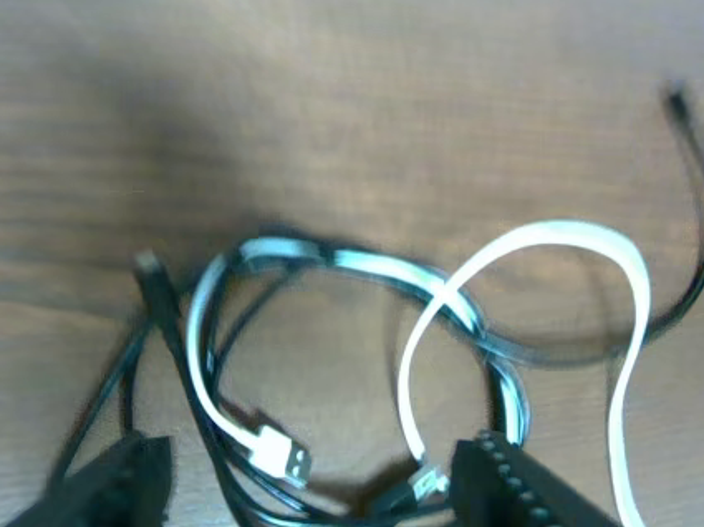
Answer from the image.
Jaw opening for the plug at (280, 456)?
15 mm
